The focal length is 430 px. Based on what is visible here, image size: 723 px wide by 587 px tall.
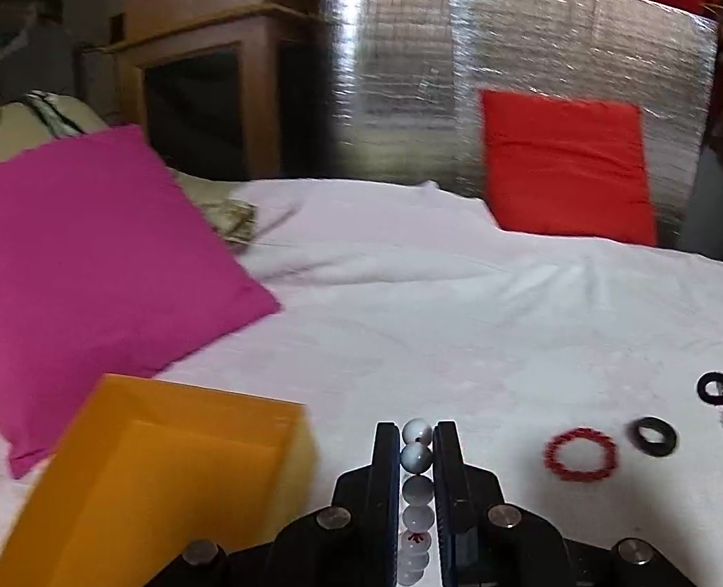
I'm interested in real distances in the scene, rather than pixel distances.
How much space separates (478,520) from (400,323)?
0.427m

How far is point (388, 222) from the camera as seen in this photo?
66.1cm

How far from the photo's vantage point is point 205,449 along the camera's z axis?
1.076 ft

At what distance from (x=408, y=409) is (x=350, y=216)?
1.230 ft

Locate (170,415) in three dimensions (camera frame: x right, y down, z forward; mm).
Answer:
(-169, 102, 337)

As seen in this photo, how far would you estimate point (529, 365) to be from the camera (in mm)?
412

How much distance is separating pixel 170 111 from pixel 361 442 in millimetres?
894

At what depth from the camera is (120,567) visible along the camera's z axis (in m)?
0.232

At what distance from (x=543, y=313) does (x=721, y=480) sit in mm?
297

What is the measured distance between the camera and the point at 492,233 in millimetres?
667

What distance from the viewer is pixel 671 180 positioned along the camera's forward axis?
2.929 feet

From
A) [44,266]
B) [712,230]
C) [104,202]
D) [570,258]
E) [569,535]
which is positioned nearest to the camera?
[569,535]

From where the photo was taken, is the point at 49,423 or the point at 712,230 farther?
the point at 712,230

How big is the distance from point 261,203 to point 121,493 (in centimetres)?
49.3

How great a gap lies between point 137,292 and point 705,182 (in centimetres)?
130.7

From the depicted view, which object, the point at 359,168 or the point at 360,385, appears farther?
the point at 359,168

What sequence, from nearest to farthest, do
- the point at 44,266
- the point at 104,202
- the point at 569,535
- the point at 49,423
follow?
1. the point at 569,535
2. the point at 49,423
3. the point at 44,266
4. the point at 104,202

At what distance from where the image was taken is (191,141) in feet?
2.969

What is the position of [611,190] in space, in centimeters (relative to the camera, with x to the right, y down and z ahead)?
(53.4, -23.5, 79.6)

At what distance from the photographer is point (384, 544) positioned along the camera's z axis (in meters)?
0.072

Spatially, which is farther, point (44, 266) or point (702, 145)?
point (702, 145)

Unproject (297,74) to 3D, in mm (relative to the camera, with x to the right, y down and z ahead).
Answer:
(-165, -525, 927)

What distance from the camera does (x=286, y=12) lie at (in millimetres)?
767
